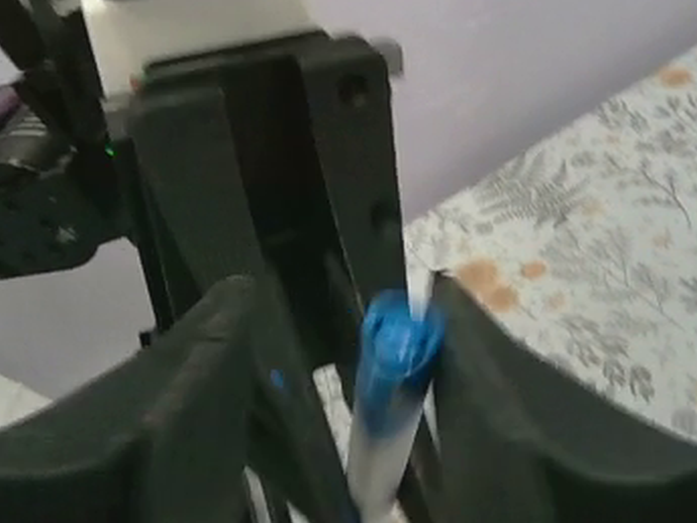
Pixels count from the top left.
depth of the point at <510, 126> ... 0.834 meters
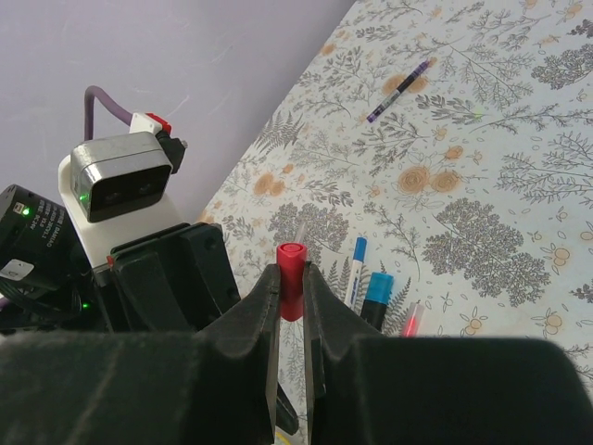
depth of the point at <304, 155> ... 0.604 meters
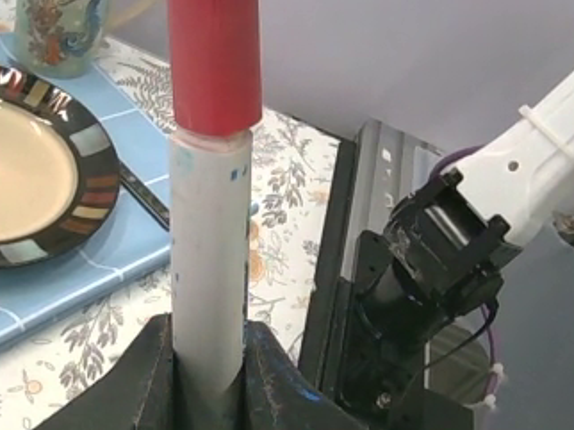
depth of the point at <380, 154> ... 0.779 meters
